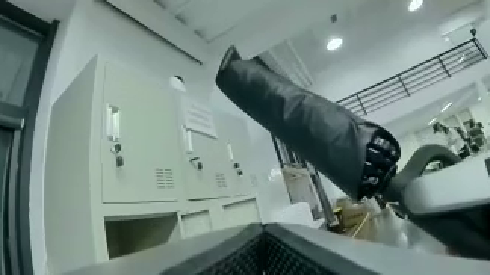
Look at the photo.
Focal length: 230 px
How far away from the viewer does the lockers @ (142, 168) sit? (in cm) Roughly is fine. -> Close to 60 centimeters.
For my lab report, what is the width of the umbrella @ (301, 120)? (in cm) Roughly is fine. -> It's about 6 centimeters across.
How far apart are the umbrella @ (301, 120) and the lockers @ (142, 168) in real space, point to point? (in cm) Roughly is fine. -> My estimate is 56 centimeters.
